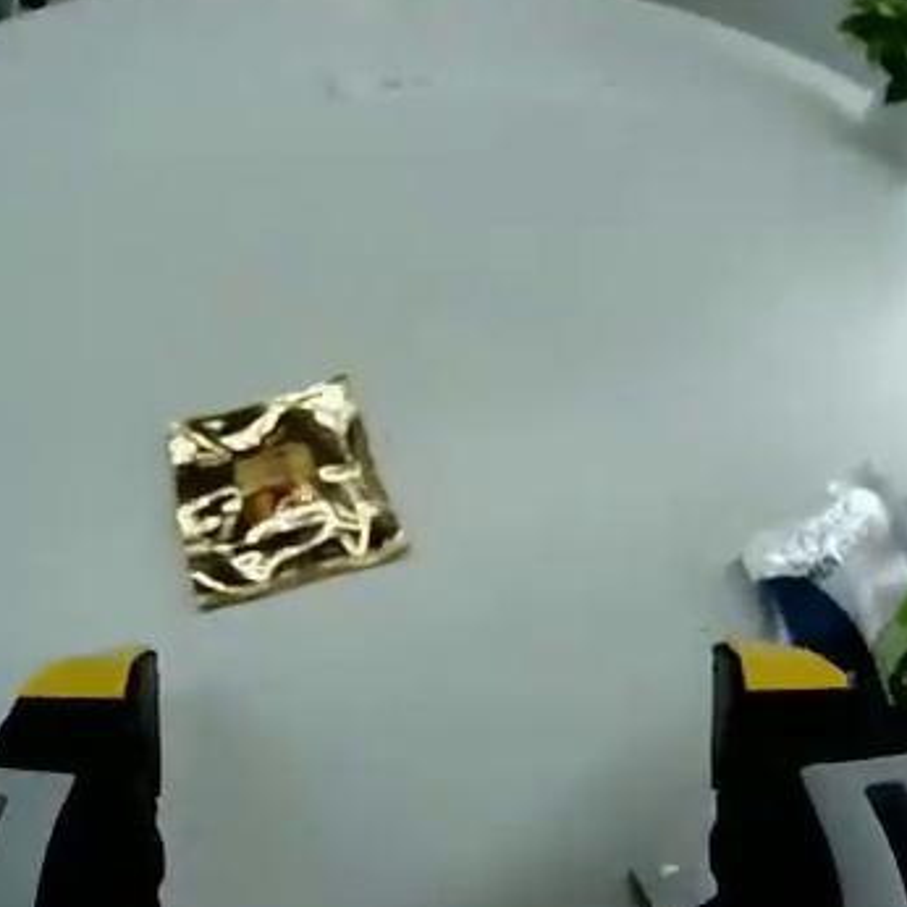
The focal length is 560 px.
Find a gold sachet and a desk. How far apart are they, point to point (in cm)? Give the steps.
Gold sachet: at (284, 522), depth ~ 16.0 cm
Desk: at (575, 245), depth ~ 25.3 cm
Difference in the image plane ~ 16.3 cm
Depth difference = 25.3 - 16.0 = 9.3 cm
Distance = sqrt(difference in the image plane**2 + depth difference**2) = sqrt(16.3**2 + 9.3**2) = 18.8 cm
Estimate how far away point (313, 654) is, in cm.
14.0
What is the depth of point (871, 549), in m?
0.173
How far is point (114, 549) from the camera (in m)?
0.147
